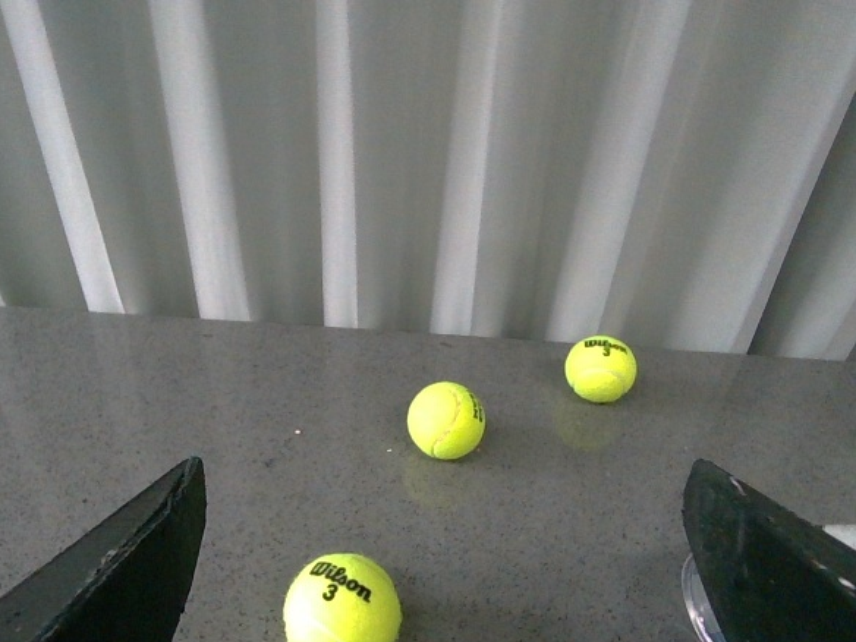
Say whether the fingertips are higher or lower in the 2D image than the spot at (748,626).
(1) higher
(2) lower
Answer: 1
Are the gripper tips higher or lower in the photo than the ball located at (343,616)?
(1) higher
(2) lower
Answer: 1
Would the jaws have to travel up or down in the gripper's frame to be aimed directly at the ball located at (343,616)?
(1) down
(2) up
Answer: 1
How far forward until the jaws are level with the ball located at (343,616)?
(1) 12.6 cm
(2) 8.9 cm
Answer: 1
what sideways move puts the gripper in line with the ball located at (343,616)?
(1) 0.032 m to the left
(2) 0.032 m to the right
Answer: 1
